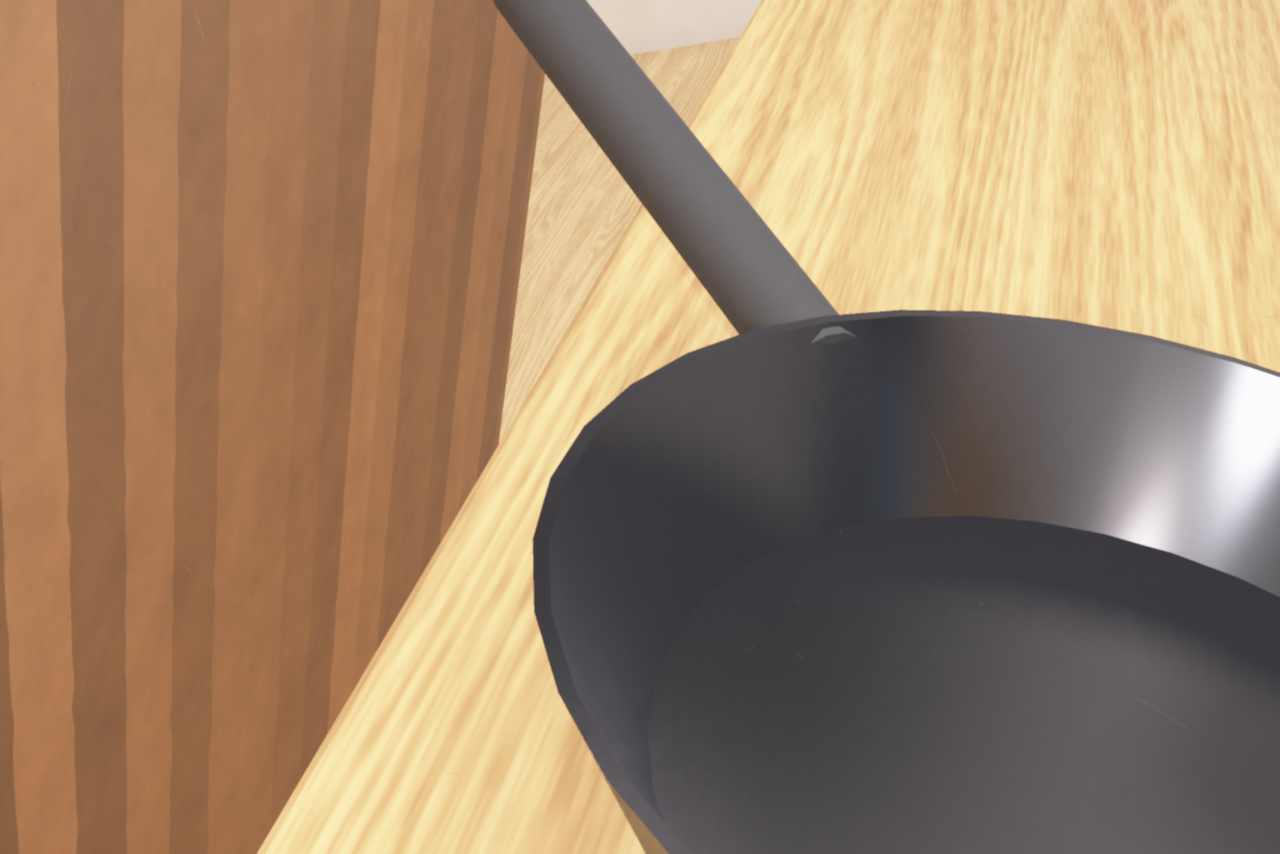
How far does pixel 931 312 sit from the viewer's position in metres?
0.421

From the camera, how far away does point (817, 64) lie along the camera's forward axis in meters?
0.694

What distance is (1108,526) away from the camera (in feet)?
1.397

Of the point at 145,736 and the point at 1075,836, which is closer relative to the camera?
the point at 1075,836

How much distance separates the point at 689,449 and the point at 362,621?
3.850 feet

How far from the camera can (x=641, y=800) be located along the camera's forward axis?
26.6 centimetres

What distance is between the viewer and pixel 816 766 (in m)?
0.340

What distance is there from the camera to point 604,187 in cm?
276.3

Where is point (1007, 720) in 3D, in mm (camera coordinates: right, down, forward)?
(75, 60, 360)

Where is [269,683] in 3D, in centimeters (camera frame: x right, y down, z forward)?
(-27.0, 18.7, 129.1)

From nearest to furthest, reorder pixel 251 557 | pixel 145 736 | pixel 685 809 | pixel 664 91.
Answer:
pixel 685 809
pixel 145 736
pixel 251 557
pixel 664 91

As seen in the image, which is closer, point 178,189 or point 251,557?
point 178,189

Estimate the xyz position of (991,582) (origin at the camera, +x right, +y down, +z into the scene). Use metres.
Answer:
(0.079, 0.035, 0.401)

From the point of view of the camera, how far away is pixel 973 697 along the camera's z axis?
0.365m

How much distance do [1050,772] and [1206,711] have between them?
4.6 centimetres

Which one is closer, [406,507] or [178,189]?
[178,189]

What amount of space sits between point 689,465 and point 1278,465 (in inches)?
5.68

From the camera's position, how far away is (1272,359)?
530 mm

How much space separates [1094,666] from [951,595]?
0.035 m

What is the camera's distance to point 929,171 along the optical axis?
0.617 m

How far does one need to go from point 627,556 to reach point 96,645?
26.59 inches

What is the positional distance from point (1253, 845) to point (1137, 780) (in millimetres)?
24

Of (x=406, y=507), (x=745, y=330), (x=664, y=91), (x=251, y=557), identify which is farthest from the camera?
(x=664, y=91)
